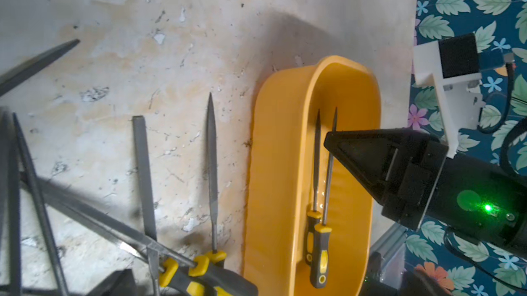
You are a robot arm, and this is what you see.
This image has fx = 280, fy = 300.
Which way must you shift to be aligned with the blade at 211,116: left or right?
left
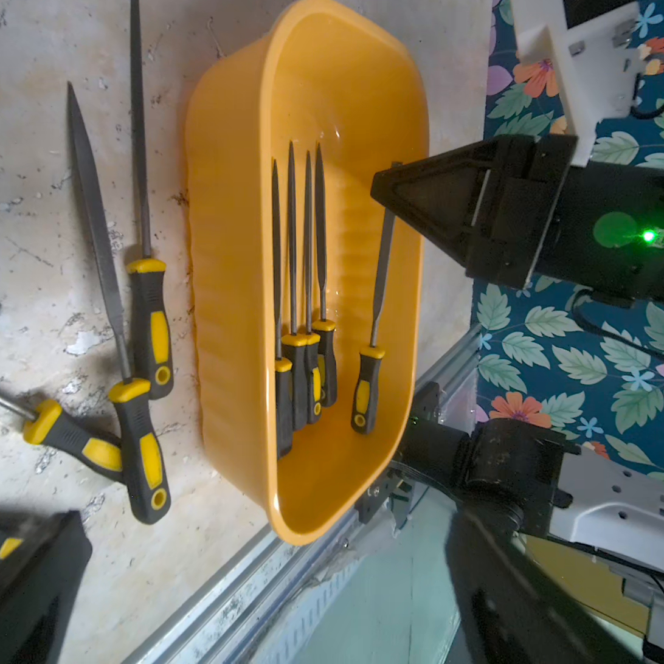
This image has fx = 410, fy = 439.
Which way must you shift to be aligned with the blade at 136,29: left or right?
left
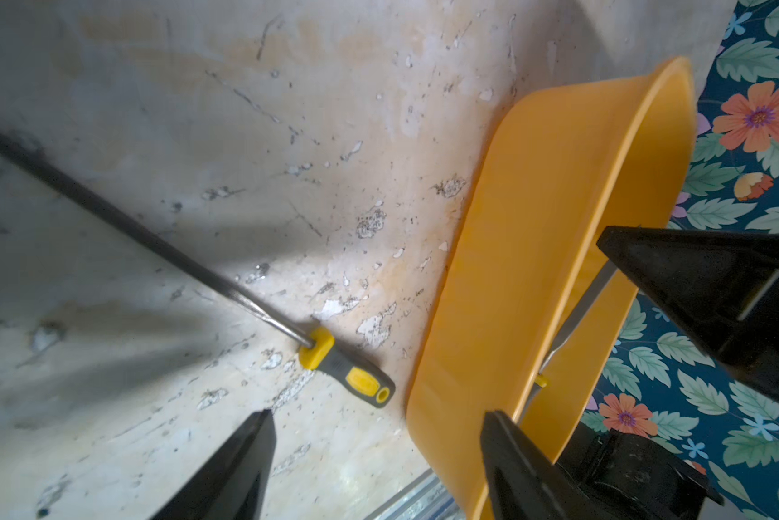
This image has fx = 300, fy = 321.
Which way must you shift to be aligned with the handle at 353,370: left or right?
left
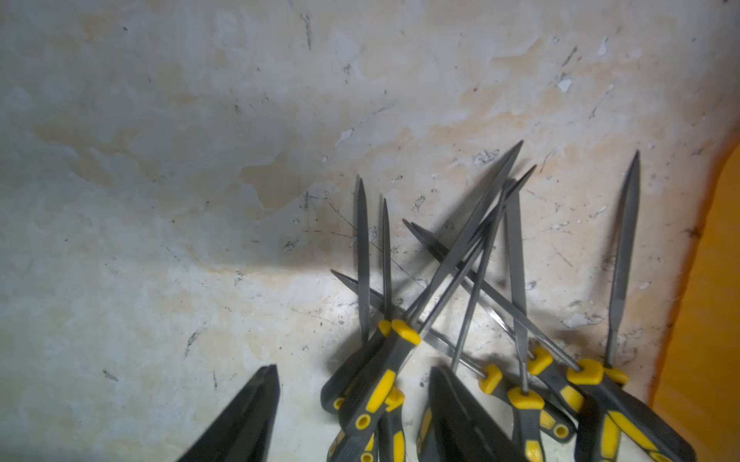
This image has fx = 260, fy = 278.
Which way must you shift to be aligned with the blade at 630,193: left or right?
right
